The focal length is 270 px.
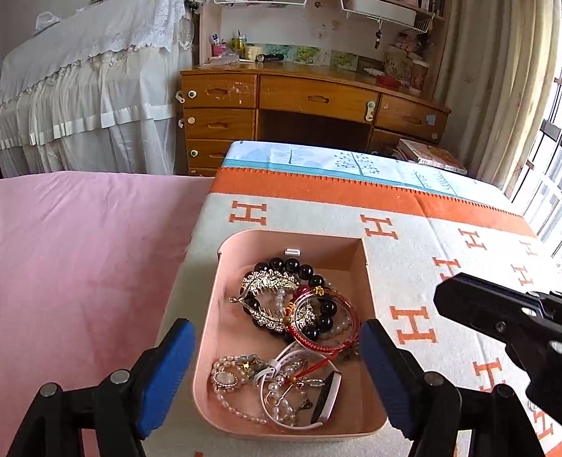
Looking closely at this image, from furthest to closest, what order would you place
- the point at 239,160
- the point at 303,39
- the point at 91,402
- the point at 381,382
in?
1. the point at 303,39
2. the point at 239,160
3. the point at 381,382
4. the point at 91,402

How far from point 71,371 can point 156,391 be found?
14.06 inches

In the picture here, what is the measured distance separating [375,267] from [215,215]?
0.674ft

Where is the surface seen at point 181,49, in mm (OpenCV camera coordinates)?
(-465, -879, 1042)

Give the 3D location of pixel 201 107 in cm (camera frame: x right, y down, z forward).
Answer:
(-34.0, -53.6, 107.1)

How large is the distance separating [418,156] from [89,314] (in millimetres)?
1005

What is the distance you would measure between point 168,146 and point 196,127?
0.643ft

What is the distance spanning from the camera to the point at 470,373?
19.2 centimetres

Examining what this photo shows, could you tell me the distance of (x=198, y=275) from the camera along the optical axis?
26.5cm

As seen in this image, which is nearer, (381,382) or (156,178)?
(381,382)

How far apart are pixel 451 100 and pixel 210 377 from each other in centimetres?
135.3

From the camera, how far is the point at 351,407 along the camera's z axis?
0.17 metres

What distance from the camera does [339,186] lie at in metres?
0.42

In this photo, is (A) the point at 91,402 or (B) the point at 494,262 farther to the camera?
(B) the point at 494,262

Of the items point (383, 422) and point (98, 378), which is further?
point (98, 378)

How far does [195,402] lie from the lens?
132 millimetres

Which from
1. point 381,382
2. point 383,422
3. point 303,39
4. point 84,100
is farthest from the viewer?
point 303,39

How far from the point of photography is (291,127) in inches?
51.49

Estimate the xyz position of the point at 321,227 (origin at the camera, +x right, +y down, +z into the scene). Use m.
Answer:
(0.051, -0.001, 0.336)

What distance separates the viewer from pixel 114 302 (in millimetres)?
364

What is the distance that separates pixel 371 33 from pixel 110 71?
4.456 feet

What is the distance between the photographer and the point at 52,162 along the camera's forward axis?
1.07 meters

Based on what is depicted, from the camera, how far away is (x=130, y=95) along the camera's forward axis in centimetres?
94.1
